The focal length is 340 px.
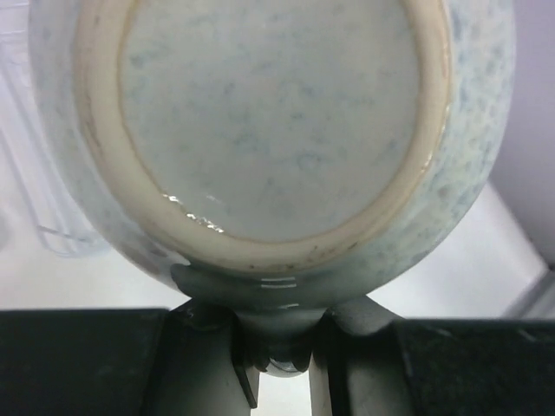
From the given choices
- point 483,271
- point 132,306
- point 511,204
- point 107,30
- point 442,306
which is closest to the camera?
point 107,30

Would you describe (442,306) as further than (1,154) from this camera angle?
Yes

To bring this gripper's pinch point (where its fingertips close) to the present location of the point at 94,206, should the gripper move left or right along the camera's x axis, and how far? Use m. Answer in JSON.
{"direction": "left", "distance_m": 0.044}

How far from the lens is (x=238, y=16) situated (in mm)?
69

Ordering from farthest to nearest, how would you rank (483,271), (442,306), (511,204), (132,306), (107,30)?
(511,204)
(483,271)
(442,306)
(132,306)
(107,30)

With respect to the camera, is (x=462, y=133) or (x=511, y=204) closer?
(x=462, y=133)

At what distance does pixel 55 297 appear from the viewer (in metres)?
0.34

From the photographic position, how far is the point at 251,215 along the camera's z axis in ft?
0.23

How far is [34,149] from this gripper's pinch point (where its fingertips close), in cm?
36.2

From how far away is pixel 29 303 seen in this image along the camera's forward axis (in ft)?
1.08

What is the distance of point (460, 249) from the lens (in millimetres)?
519

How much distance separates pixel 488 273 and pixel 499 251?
4.7cm

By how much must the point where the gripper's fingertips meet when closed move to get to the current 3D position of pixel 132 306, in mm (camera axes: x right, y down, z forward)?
(-160, 85, 208)

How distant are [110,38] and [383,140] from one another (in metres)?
0.06

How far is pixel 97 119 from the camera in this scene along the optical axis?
2.70 inches

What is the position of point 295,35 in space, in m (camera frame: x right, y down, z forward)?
(0.003, -0.036, 0.070)

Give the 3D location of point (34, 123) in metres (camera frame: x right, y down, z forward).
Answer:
(-0.279, -0.096, 0.377)

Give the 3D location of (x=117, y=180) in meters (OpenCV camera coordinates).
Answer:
(-0.034, -0.006, 0.070)

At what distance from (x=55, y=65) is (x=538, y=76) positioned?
0.64 metres

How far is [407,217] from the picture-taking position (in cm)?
7.2

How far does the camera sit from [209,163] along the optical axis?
0.236 ft

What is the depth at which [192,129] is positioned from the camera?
0.234ft

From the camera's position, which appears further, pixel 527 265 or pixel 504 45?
pixel 527 265

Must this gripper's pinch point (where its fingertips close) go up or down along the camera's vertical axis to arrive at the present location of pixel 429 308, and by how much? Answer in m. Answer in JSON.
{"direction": "down", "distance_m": 0.120}

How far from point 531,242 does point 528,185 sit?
10.0 cm

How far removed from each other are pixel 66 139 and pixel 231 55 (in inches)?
1.58
